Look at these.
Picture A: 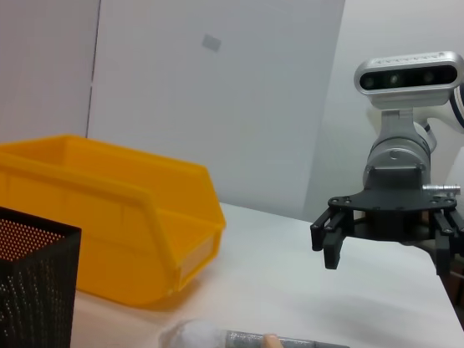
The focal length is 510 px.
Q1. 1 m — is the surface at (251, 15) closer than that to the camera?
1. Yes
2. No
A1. 1

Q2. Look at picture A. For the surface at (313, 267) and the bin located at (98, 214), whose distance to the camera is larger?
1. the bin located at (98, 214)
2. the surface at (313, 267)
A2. 2

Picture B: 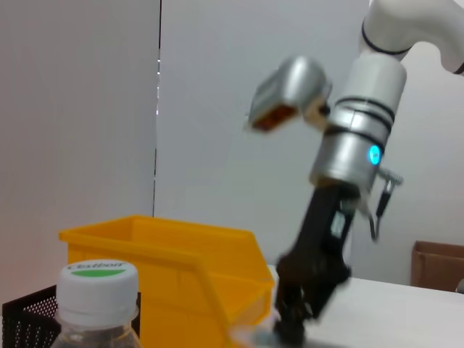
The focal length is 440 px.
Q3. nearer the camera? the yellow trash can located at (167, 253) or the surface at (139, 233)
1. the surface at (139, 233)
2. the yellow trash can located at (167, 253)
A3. 2

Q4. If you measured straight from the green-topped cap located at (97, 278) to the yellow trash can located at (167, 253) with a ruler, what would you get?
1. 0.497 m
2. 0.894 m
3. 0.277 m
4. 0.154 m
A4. 3

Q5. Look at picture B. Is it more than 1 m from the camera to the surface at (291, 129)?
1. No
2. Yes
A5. 1

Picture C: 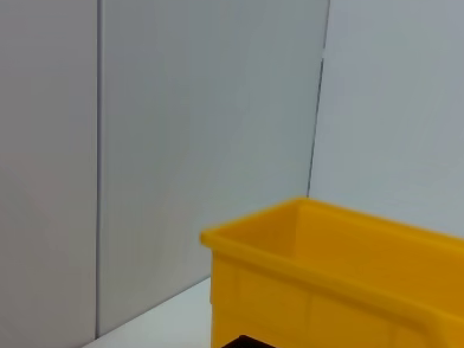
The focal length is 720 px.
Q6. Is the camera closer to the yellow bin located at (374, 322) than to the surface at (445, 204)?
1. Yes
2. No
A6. 1

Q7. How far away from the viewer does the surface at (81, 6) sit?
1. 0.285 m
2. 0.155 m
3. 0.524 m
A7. 3

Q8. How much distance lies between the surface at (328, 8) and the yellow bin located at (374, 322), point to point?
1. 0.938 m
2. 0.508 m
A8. 2

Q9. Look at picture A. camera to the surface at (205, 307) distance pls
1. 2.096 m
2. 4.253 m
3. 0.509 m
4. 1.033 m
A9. 3

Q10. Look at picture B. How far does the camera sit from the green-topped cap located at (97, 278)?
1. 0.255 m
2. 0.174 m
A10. 2

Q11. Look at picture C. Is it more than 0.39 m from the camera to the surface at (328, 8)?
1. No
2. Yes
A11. 2

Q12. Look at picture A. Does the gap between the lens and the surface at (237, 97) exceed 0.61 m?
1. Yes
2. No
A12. 1

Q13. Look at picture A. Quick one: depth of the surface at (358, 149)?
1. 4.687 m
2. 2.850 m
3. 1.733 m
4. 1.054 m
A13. 2

